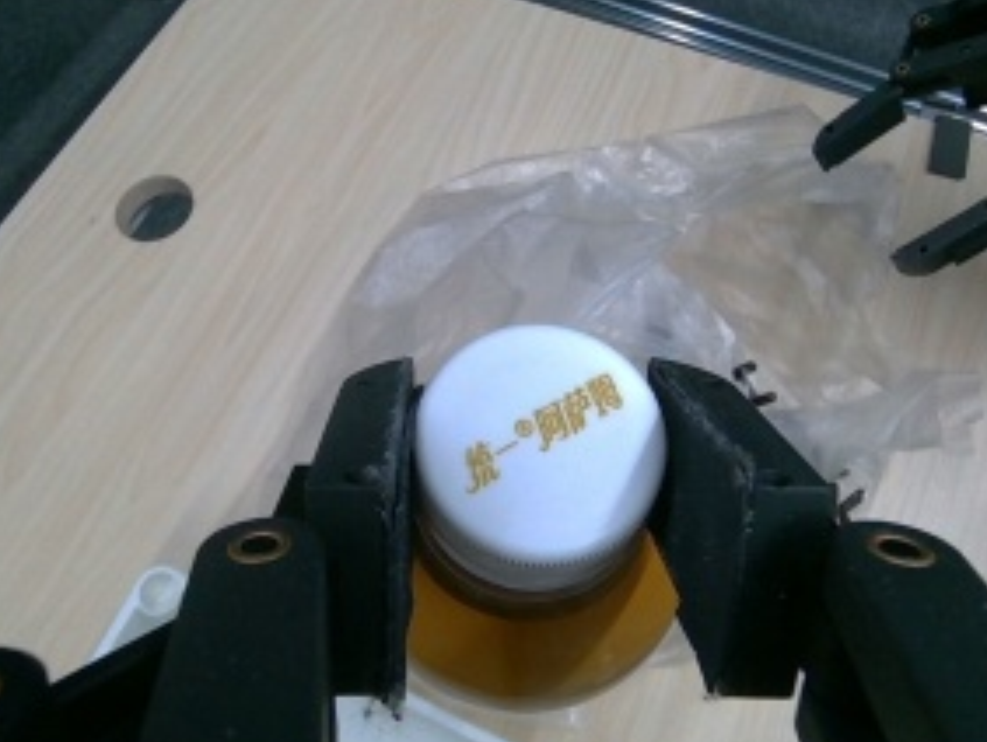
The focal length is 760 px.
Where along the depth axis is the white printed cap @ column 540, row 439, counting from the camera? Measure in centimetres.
Estimated at 9.2 cm.

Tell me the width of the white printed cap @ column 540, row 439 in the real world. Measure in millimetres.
Probably around 30 mm.

